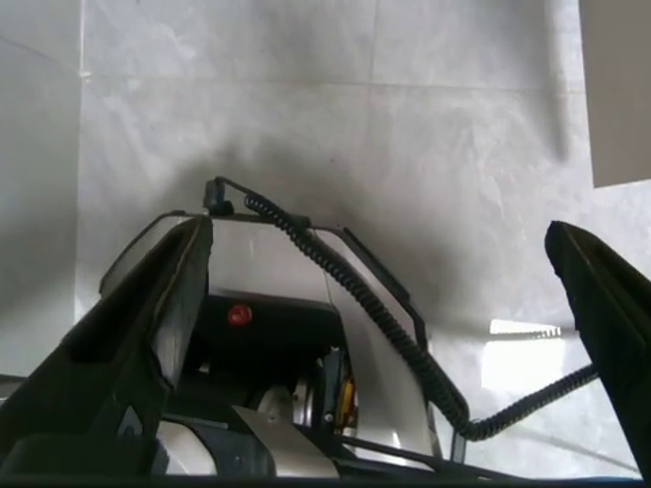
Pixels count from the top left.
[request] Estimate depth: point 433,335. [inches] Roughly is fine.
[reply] ~31 inches
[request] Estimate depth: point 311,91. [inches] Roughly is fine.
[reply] ~32 inches
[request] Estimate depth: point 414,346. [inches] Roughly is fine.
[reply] ~19 inches
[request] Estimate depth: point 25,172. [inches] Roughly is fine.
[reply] ~32 inches
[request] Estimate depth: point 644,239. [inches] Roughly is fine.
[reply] ~27 inches
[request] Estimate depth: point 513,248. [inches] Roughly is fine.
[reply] ~29 inches
